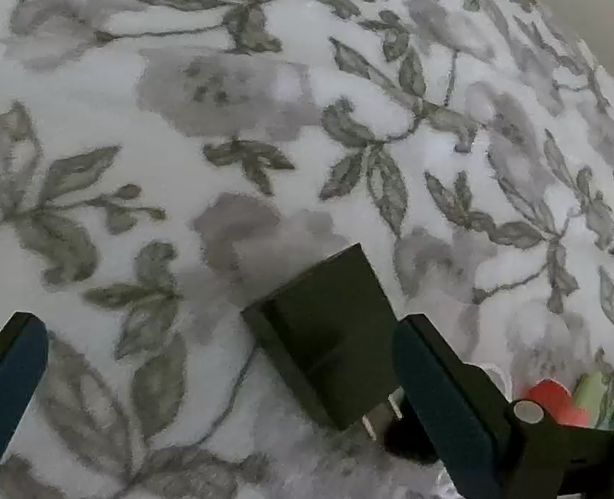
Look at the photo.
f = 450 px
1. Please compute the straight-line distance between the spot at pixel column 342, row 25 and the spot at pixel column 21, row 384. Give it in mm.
214 millimetres
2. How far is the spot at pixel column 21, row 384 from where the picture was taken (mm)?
87 millimetres
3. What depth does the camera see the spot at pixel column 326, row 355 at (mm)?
137 millimetres
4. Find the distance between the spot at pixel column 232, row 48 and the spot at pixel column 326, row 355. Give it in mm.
138 millimetres
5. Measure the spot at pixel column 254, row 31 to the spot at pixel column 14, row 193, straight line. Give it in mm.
131 millimetres
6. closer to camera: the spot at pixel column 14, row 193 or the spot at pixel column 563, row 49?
the spot at pixel column 14, row 193
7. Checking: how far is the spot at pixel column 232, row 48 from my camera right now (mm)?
186 millimetres
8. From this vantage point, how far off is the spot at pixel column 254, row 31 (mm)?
193 millimetres
